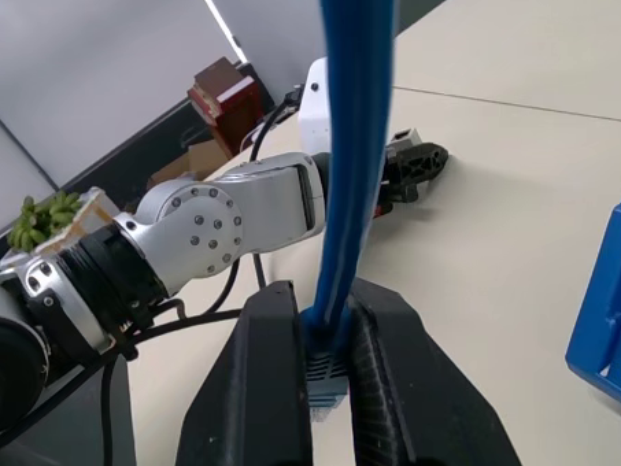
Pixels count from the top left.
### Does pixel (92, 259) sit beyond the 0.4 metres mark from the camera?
nope

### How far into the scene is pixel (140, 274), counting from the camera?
approximately 0.290 metres

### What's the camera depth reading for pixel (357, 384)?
approximately 0.077 metres

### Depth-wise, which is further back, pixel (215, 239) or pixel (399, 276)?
pixel (399, 276)

